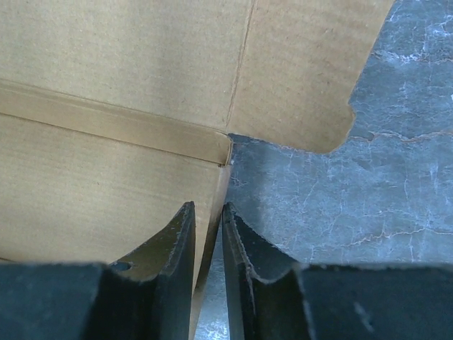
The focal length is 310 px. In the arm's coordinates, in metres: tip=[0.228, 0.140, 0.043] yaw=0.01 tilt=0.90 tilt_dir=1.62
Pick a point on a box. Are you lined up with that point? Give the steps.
Box: at (80, 98)
Going straight down, the gripper lands at: (211, 202)
Error right in the picture ≈ -0.056 m
Error up in the picture ≈ 0.049 m
Picture right, in the arm's axes = (cos(yaw), sin(yaw)) = (cos(0.01), sin(0.01)) = (1.000, 0.010)
Picture up, in the arm's axes = (-sin(yaw), cos(yaw)) = (-0.010, 1.000)
Move = error right × picture right + error up × picture up = -0.056 × (1.000, 0.010) + 0.049 × (-0.010, 1.000) = (-0.056, 0.048) m
Target = tip + move = (0.228, 0.140) + (-0.056, 0.048) = (0.172, 0.188) m
Distance to move = √((-0.056)² + 0.048²) = 0.074 m
Lined up (within 0.02 m)? 0.074 ≥ 0.02, so no
